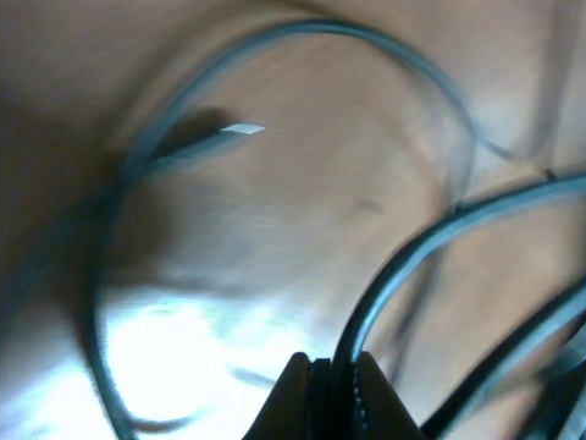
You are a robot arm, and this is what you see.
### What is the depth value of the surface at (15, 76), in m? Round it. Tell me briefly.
The camera sees the surface at (15, 76) at a depth of 0.10 m.

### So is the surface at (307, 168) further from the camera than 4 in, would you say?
yep

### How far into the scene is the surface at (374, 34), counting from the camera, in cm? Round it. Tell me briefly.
The camera sees the surface at (374, 34) at a depth of 16 cm.

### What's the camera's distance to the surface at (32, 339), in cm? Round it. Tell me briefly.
From the lens, the surface at (32, 339) is about 11 cm away.

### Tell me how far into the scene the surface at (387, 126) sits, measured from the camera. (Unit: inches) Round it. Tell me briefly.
The camera is separated from the surface at (387, 126) by 7 in.

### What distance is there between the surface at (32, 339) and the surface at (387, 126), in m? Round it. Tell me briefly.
As the crow flies, the surface at (32, 339) to the surface at (387, 126) is 0.14 m.

